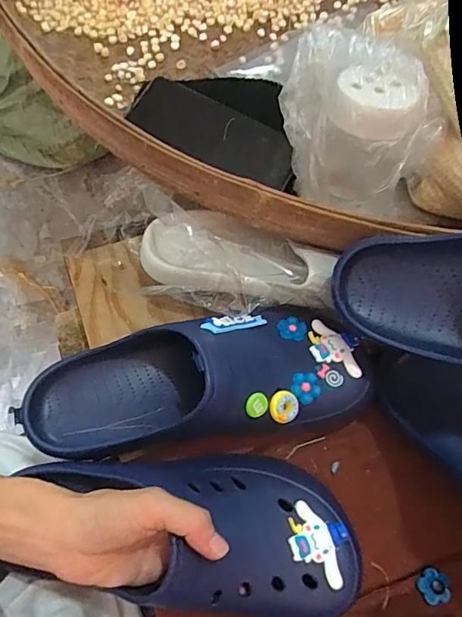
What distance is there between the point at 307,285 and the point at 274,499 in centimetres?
16.8

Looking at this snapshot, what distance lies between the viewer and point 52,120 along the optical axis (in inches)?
48.15

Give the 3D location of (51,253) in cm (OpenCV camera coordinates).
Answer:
(-48.9, -15.0, 127.0)

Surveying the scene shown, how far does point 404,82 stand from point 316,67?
0.068 m

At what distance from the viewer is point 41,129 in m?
1.238

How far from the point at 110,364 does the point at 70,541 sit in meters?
0.158

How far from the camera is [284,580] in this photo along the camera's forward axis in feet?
1.061

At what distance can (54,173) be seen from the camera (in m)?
1.335

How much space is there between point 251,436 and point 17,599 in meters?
0.219

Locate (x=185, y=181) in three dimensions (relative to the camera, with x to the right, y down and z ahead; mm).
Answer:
(-40, -111, 408)

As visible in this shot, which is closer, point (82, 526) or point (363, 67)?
point (82, 526)

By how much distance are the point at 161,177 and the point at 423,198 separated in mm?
252

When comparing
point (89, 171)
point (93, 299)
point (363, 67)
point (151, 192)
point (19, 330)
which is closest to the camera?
point (363, 67)

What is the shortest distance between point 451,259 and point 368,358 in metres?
0.133

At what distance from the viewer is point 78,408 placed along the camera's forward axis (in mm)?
397

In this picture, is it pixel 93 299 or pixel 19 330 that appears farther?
pixel 19 330

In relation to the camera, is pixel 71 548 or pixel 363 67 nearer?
pixel 71 548

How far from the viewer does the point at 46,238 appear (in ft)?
4.241

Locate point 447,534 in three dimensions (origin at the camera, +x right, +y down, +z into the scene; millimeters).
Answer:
(186, 195, 401)

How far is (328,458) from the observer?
0.418 meters

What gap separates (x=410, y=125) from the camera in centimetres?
34.9

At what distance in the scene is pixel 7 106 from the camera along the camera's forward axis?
1207 millimetres

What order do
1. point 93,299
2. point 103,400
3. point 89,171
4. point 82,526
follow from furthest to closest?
1. point 89,171
2. point 93,299
3. point 103,400
4. point 82,526
